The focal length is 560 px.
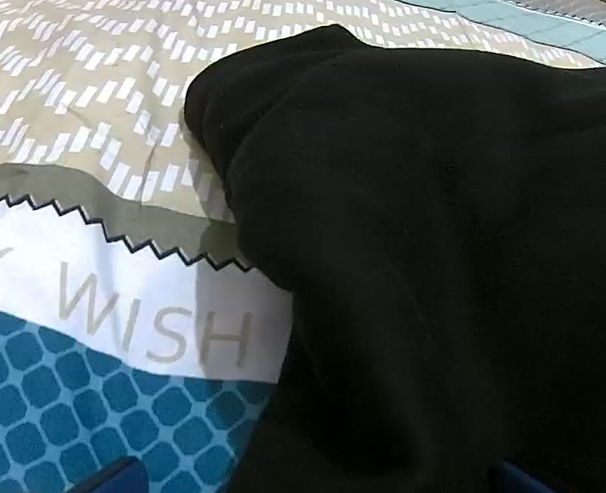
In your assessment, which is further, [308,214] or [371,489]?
[308,214]

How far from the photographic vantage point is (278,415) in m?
0.138

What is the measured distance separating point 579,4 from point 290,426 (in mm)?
567

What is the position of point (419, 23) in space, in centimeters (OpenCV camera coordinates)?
(8.0, -16.0, 36.5)

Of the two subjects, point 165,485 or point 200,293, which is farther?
point 200,293

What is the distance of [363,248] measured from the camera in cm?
13.4

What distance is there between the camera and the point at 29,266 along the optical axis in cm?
15.9

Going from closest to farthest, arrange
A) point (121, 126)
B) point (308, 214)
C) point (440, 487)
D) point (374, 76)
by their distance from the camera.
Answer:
point (440, 487) < point (308, 214) < point (374, 76) < point (121, 126)

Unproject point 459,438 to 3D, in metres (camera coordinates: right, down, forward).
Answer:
(0.038, 0.046, 0.124)

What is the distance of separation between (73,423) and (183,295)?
55 millimetres

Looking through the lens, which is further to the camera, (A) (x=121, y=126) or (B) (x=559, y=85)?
(A) (x=121, y=126)

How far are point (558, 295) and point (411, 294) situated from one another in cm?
4.0

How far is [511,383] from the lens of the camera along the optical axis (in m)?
0.133

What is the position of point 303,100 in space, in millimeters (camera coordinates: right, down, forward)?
(0, -44, 162)

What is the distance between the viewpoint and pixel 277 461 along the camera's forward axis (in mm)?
127

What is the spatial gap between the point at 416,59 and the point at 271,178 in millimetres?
69

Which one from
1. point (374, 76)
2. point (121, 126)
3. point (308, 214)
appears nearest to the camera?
point (308, 214)

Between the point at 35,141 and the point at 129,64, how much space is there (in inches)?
2.67

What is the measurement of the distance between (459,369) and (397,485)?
35 millimetres

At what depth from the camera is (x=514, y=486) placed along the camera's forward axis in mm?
111

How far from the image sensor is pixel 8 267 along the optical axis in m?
0.157

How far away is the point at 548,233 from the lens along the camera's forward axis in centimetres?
14.2

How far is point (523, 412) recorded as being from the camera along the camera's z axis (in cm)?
13.0
